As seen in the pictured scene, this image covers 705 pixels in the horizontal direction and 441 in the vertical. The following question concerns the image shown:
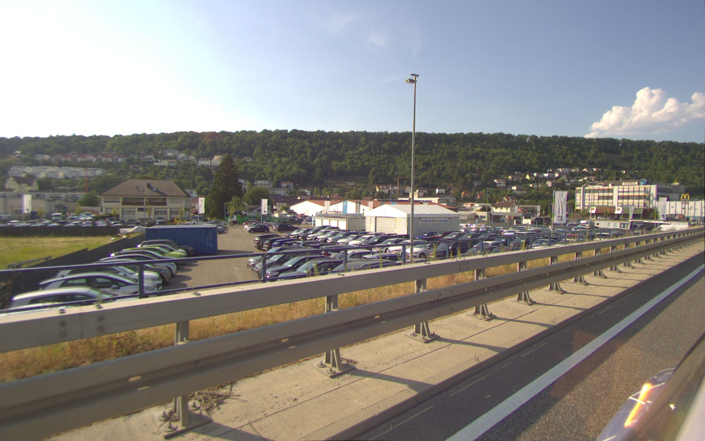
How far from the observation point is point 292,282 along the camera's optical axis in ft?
55.5

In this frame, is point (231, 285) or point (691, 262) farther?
point (231, 285)

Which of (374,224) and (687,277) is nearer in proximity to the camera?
(687,277)

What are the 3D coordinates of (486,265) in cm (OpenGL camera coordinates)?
(193, -65, -506)

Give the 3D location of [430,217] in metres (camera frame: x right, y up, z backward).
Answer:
(12.66, -0.17, -55.61)

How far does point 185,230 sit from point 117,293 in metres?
21.1

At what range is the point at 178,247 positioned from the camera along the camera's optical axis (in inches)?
1236

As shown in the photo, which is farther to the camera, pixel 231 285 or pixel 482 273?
pixel 231 285

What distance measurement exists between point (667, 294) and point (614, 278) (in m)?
1.29

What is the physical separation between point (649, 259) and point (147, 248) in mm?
27723

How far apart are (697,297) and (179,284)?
816 inches

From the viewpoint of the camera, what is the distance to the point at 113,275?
49.4ft

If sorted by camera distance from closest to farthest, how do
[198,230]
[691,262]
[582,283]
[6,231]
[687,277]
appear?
[582,283] < [687,277] < [691,262] < [198,230] < [6,231]

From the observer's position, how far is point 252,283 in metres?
20.2

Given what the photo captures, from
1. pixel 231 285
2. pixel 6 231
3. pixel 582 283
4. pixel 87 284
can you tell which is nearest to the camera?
pixel 582 283

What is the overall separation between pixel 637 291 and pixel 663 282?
5.71ft

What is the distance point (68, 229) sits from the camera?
5358 centimetres

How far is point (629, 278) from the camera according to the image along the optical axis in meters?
8.07

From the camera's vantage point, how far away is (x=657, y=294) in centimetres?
685

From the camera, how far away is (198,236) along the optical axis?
34.2 metres

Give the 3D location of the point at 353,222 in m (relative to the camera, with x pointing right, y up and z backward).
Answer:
(1.06, -1.06, -64.85)

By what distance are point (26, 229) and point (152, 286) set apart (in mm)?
52083

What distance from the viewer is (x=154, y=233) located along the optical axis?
3300 centimetres
